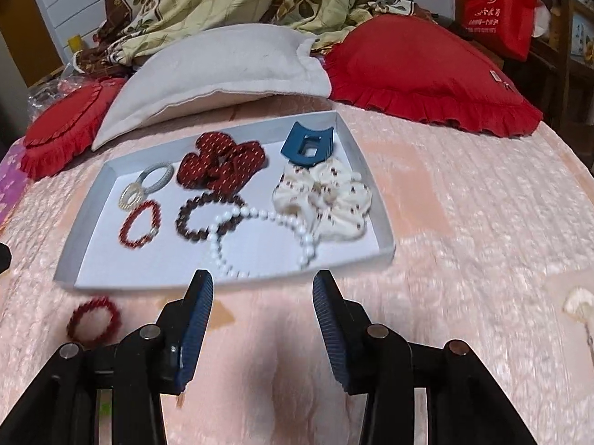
Compared with the white pillow at column 231, row 65, which side is the white patterned scrunchie on in the image, left or right?
1: right
2: left
=> 1: right
Seen from the camera, does the white pillow at column 231, row 65 have to move closer or farther to get over to the white patterned scrunchie?
1: closer
2: farther
=> 1: closer
In terms of the image's left and right, which way does the white pillow at column 231, row 65 go to reach the white tray at column 94, row 262?
1: right
2: left
=> 2: left
Considering only the image's vertical axis, to reach the white pillow at column 231, row 65, which way does the white patterned scrunchie need to move?
1: down
2: up
=> 2: up
As the frame is displayed, does the white tray at column 94, row 262 sit down or up from the white pillow at column 231, row 65?
1: up
2: down
=> 2: down
Would the white patterned scrunchie be narrow enough to fit between fingers spread 0.13 m apart?
1: Yes
2: No
=> 1: Yes
